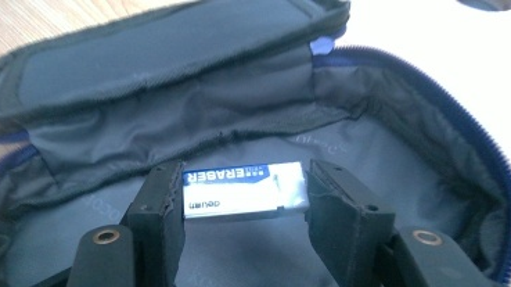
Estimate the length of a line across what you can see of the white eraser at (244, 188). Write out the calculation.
True span ~ 1.6 cm
Edge pixels: (243, 166), (247, 215)
Span in the image = sqrt((247 - 243)**2 + (215 - 166)**2) = 49 px
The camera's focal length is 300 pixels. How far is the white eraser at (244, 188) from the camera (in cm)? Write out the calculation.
Depth = focal length * true span / span in the image = 300 * 1.6 / 49 = 9.8 cm
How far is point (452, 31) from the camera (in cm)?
21.1
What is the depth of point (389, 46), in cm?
20.7
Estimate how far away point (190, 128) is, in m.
0.17
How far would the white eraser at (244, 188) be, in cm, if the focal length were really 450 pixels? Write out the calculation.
Depth = focal length * true span / span in the image = 450 * 1.6 / 49 = 14.7 cm
